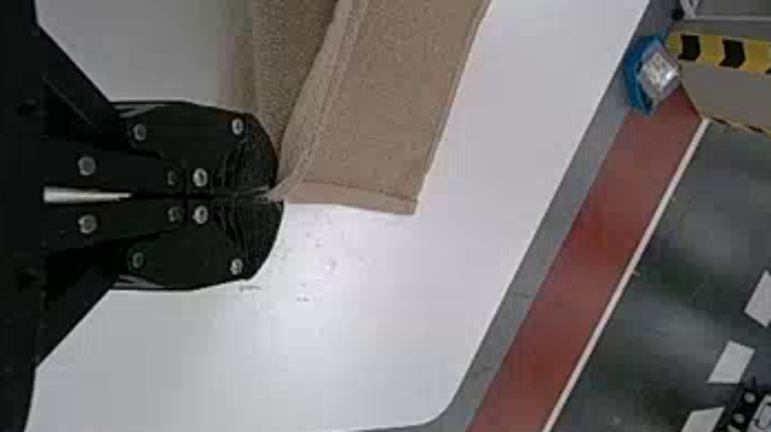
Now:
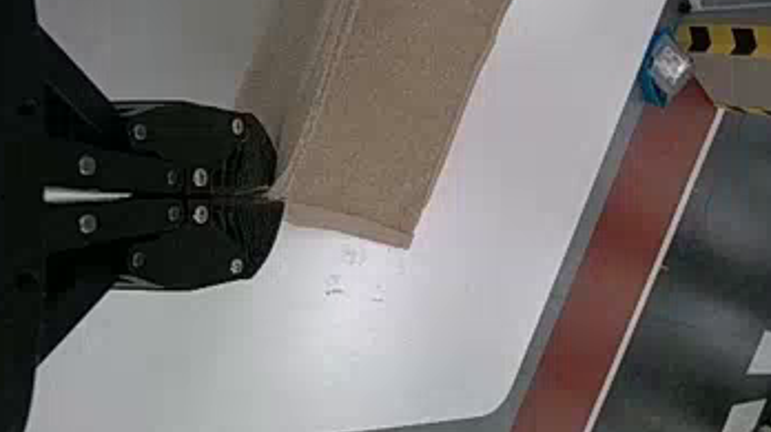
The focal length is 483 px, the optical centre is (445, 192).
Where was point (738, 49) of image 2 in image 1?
[727, 61]
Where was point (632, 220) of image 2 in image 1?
[608, 224]
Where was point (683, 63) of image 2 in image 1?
[671, 70]
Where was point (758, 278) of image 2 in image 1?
[727, 289]
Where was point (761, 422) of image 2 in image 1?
[717, 428]
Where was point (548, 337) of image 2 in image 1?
[514, 335]
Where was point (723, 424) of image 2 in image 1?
[680, 429]
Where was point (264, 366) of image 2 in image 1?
[158, 368]
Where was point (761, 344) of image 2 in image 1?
[724, 354]
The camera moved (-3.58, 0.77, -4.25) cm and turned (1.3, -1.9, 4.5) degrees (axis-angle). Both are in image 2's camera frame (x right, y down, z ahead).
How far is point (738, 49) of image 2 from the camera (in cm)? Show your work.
Same point in image 1: (727, 61)
Lens distortion: small
Corrected for the turn = (727, 61) rotated by (-1.3, 1.9, -4.5) degrees = (736, 48)
Shift in x = 736 - 738 = -2 px, too small to triangulate
Depth by eye ~ 209.9 cm
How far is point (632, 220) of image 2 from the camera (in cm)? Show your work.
Same point in image 1: (608, 224)
Lens distortion: small
Corrected for the turn = (608, 224) rotated by (-1.3, 1.9, -4.5) degrees = (629, 222)
Shift in x = 629 - 632 = -3 px, too small to triangulate
Depth by eye ~ 256.0 cm
